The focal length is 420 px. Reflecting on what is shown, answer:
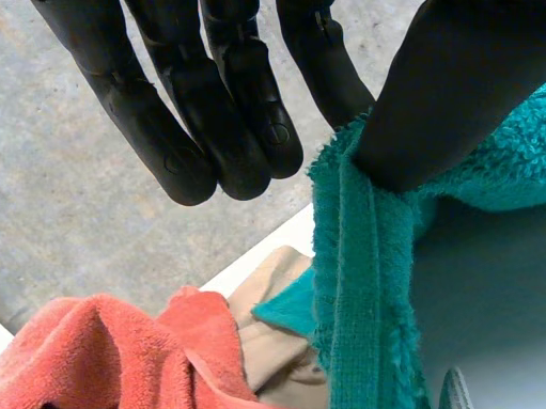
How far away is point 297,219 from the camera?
65.0cm

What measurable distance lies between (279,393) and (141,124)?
0.783ft

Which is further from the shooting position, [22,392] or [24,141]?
[24,141]

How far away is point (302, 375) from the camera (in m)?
0.30

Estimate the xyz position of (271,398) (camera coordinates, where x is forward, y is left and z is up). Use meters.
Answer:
(0.292, 0.001, -0.136)

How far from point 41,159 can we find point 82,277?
0.578ft

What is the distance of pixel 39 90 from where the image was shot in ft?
1.86

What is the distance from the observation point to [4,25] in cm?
54.6

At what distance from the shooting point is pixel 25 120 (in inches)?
22.43

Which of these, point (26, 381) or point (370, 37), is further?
point (370, 37)

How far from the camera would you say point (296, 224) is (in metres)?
0.64

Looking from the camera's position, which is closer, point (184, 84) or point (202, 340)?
point (184, 84)

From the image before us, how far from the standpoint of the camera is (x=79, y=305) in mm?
282

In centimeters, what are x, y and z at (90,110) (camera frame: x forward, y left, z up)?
(58.3, 25.0, 12.9)

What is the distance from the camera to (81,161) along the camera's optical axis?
0.59m

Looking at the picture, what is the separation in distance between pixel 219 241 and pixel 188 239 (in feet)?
0.15

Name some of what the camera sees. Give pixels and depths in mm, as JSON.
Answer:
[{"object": "beige cloth", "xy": [274, 340], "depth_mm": 341}, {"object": "orange cloth", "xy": [108, 382], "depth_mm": 292}]

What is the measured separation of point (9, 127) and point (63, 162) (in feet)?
0.26
